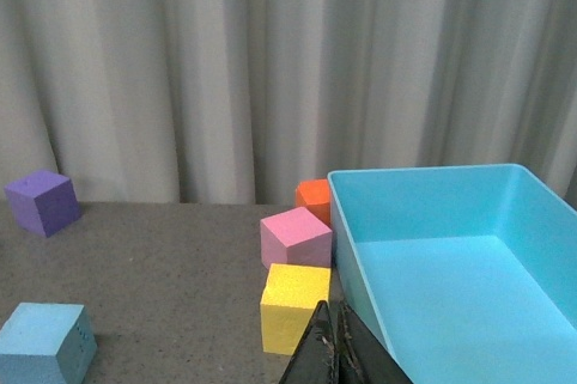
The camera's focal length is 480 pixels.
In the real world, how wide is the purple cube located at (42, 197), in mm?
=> 84
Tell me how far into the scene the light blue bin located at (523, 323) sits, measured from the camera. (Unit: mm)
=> 483
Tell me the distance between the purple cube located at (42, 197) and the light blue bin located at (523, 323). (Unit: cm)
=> 58.2
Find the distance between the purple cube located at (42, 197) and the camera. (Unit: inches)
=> 23.9
